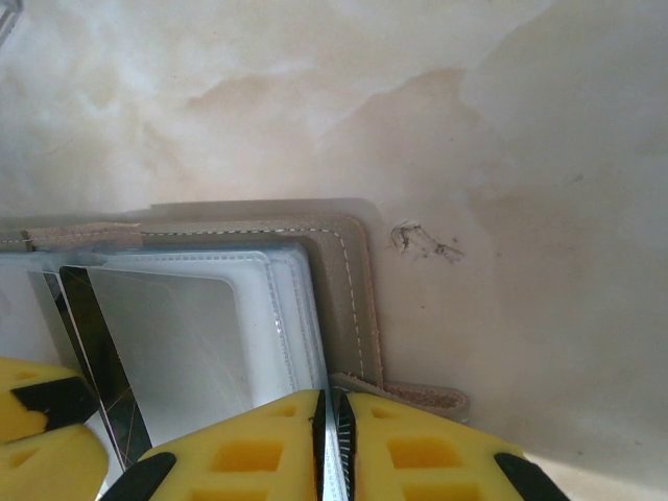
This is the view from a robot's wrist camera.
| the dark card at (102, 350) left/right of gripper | Left |
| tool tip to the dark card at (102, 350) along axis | 31mm |
